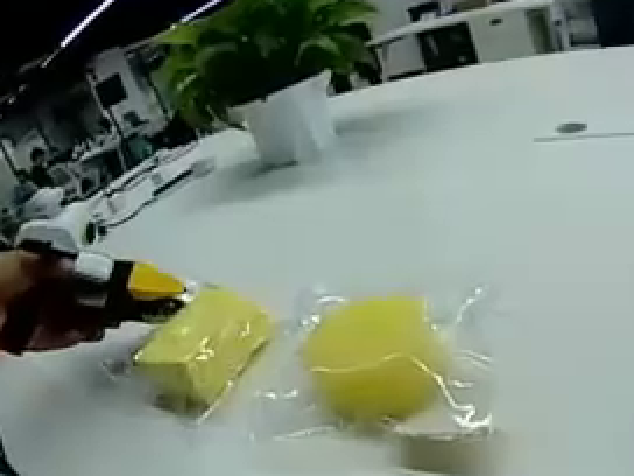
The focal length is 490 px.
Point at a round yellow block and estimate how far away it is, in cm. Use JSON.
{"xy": [374, 355], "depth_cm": 25.8}
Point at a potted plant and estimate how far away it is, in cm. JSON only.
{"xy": [259, 59], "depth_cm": 66.9}
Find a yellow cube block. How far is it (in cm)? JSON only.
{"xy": [199, 355], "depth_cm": 32.8}
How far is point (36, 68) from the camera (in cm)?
453.2
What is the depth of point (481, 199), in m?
0.468
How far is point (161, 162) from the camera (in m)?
1.512
